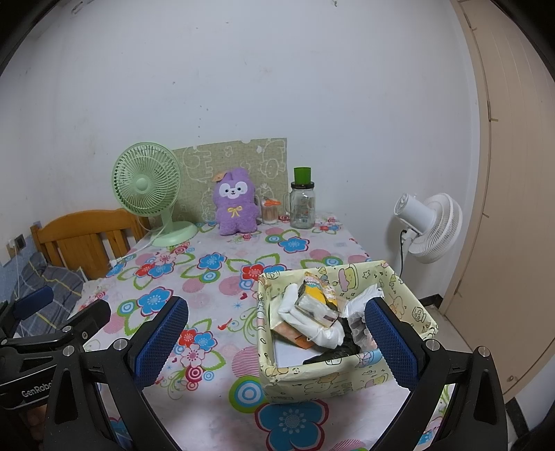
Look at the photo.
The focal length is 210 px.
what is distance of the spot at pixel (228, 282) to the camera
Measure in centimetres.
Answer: Around 44.0 cm.
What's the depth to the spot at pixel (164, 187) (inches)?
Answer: Maybe 20.2 in.
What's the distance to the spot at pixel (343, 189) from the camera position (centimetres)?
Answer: Looks like 77.4 cm.
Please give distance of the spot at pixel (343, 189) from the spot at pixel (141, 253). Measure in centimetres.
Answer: I'd say 74.4 cm.
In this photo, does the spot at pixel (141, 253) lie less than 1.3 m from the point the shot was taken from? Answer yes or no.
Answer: Yes
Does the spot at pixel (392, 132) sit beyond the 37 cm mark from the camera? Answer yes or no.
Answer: Yes
